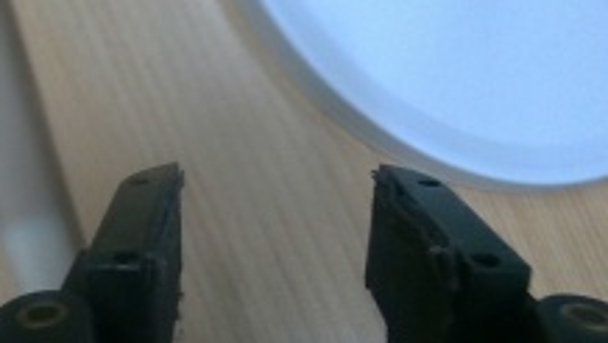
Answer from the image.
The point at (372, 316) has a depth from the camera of 18.1 cm.
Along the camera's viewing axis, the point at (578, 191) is 21.9 cm out.
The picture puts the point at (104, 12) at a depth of 16.3 cm.
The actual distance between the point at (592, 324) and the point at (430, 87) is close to 12.4 cm.
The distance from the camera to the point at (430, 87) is 18.9 cm.
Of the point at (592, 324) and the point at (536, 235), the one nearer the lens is the point at (592, 324).
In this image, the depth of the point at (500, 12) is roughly 20.6 cm.
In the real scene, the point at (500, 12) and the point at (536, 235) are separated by 7.3 cm, point to point.
